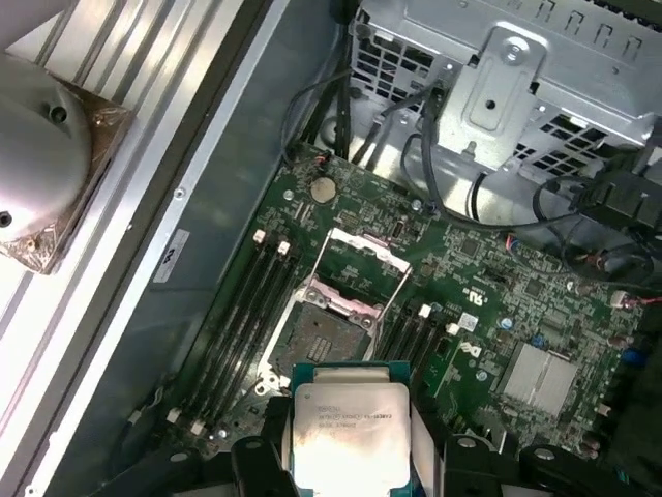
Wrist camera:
Q: distance pixel (298, 101) and the cpu cover near (345, 303)
1. 4.2 cm
2. 2.2 cm
3. 8.1 cm
4. 15.4 cm
A: 4.
Q: Along the viewing direction, how far away is the cpu cover near (345, 303)?
1. 30.9 cm
2. 60.9 cm
3. 22.0 cm
4. 43.4 cm
A: 1.
Q: Need depth of pixel (173, 452) from the camera.
1. 4.9 cm
2. 2.3 cm
3. 10.4 cm
A: 3.
Q: Guess how far pixel (205, 347) is from the lens.
1. 45.7 cm
2. 31.5 cm
3. 66.4 cm
A: 2.
